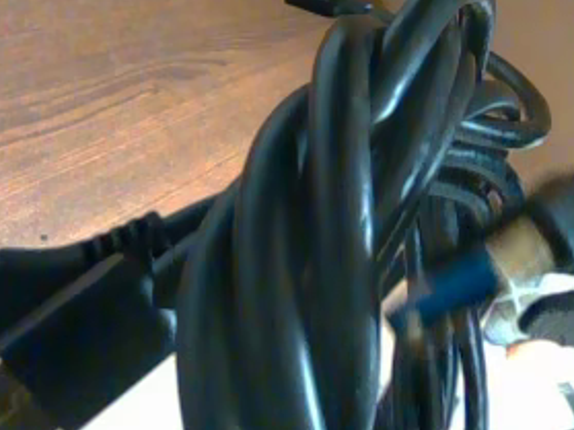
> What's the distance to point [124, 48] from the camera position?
Maybe 20 inches.
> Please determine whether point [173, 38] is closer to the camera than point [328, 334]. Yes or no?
no
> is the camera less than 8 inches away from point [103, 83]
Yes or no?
no
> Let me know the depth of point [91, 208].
17 inches, roughly.
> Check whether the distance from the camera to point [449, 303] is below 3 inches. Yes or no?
no
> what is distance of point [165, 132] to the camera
Point [165, 132] sits about 20 inches away.
